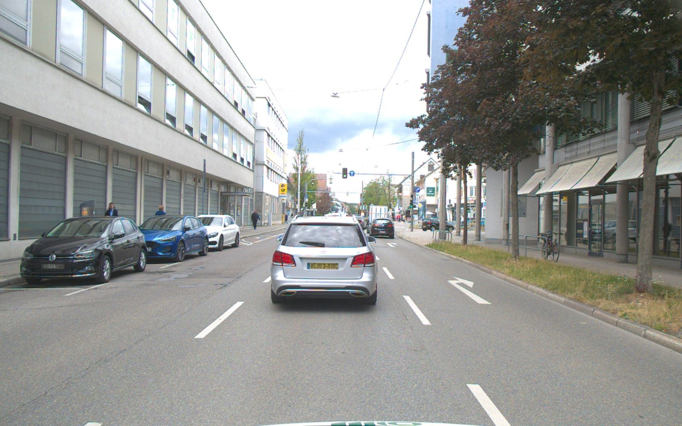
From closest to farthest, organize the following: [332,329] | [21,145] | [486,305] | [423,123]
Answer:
[332,329] < [486,305] < [21,145] < [423,123]

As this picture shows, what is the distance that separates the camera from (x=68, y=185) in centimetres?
1991

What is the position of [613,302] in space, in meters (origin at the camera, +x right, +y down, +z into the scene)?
(4.73, 1.57, 10.15)

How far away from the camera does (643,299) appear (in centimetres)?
1045

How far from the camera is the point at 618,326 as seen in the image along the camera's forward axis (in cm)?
882

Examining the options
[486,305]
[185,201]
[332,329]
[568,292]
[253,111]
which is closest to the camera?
[332,329]

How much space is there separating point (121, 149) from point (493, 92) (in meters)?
15.2

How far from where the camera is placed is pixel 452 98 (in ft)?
67.0

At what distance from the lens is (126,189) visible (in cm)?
2528

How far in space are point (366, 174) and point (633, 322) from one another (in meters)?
50.3

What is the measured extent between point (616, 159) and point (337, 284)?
16.6m

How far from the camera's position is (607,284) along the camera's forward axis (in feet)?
40.1

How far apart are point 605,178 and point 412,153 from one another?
3565 centimetres

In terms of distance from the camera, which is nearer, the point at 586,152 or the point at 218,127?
the point at 586,152

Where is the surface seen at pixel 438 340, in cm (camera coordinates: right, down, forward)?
(115, 156, 715)

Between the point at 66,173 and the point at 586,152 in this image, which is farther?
the point at 586,152

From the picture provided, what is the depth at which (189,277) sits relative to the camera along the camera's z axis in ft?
46.2

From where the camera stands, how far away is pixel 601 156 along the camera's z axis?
2338 cm

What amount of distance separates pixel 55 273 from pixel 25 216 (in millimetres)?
6490

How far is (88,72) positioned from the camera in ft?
64.6

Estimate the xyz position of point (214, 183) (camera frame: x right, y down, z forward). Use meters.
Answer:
(-9.78, -1.82, 42.59)

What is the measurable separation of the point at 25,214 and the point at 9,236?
1164mm

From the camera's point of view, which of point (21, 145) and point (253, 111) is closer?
point (21, 145)
